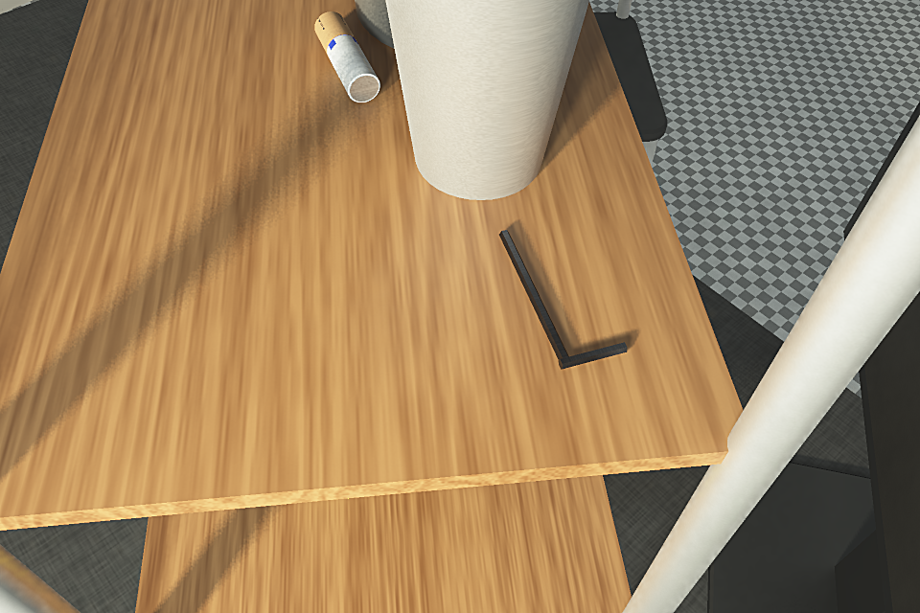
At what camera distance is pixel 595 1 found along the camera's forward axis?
2639mm

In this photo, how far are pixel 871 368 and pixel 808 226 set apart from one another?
158.9 centimetres

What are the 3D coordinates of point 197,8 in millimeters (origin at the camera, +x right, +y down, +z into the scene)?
(-126, -144, 380)

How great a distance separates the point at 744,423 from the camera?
0.746 feet

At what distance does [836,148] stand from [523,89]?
7.324 ft

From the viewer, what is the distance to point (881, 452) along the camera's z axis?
52.4 cm

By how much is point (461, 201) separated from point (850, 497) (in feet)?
1.591

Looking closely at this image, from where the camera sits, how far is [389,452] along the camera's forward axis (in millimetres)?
237

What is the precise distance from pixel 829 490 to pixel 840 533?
1.37 inches

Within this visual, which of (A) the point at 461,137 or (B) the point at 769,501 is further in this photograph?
(B) the point at 769,501

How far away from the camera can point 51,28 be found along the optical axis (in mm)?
1009

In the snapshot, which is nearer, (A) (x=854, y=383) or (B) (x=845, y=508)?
(B) (x=845, y=508)

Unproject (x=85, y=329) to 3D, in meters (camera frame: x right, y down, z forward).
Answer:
(-0.125, 0.007, 0.263)

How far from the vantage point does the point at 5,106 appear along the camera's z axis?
2.993 feet

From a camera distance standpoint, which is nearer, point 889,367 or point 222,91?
point 222,91

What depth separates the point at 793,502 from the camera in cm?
62.1

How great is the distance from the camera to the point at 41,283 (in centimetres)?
27.4
